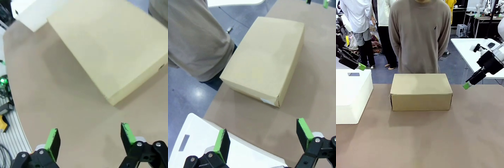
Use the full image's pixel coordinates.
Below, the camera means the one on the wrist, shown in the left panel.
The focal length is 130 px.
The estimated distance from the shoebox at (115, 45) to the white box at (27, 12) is 16.9 inches.
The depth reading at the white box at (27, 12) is 17.8 inches.
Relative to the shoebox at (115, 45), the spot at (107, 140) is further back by 2.4 inches.
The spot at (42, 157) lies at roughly 3.3 inches from the camera.
